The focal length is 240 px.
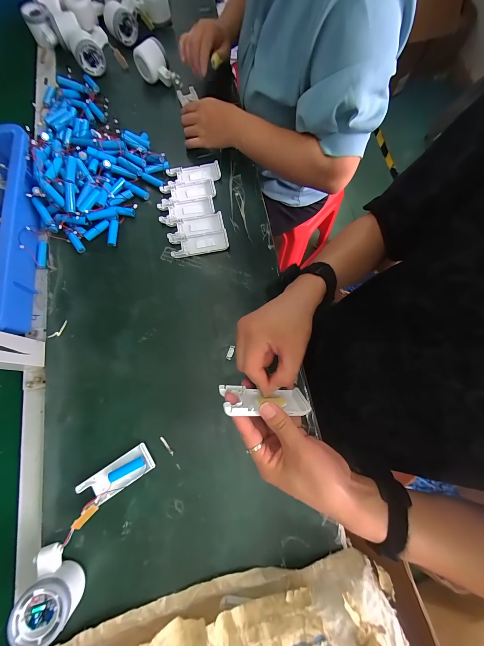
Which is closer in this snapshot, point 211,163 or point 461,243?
point 461,243

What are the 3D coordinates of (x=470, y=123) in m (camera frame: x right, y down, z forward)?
(0.224, -0.196, 0.240)

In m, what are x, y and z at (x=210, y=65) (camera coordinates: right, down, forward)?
(-0.063, -0.522, 0.495)

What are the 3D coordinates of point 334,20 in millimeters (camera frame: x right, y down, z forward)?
(119, -389, 314)

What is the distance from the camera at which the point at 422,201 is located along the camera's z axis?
0.949 feet

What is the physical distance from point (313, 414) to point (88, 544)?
363 mm

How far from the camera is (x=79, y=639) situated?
30.1 cm

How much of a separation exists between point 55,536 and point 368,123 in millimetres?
748

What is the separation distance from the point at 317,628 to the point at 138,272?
1.781ft

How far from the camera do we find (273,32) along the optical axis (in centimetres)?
40.5

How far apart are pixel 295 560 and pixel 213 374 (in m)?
0.27

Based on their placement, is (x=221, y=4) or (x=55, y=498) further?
(x=221, y=4)

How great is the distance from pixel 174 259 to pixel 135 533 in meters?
0.42

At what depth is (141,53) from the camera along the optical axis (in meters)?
0.53

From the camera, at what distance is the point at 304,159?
1.345ft

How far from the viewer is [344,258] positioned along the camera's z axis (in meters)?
0.36

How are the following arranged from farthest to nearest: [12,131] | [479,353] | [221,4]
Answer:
[221,4] > [12,131] > [479,353]

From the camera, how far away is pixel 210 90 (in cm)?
57.4

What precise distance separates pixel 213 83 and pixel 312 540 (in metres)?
0.88

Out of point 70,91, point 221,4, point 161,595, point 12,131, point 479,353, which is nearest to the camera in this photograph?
point 479,353

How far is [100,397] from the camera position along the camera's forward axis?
15.25 inches

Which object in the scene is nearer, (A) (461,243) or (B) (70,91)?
(A) (461,243)

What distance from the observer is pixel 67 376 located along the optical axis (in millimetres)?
390
